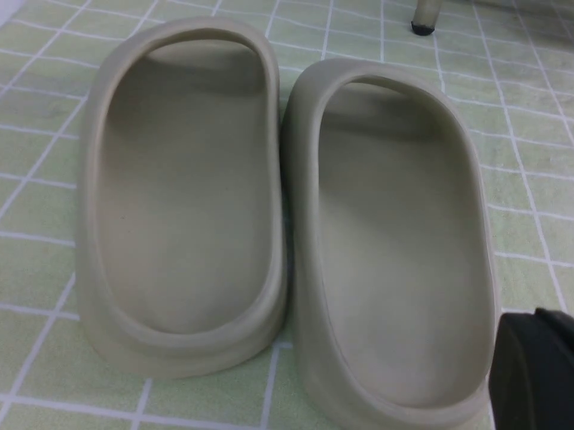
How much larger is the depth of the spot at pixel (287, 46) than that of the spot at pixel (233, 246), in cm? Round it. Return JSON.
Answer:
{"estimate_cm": 18}
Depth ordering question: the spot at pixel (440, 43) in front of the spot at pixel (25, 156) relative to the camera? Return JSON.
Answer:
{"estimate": false}
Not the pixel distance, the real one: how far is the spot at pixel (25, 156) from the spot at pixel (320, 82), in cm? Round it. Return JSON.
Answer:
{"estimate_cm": 17}
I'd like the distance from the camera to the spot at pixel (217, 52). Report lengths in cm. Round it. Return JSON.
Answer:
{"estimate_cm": 31}
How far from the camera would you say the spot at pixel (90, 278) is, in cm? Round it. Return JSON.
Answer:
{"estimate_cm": 22}
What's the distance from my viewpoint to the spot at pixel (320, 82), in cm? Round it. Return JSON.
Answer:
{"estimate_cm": 27}
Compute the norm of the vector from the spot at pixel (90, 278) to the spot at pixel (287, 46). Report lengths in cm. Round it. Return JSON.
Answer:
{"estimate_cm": 28}
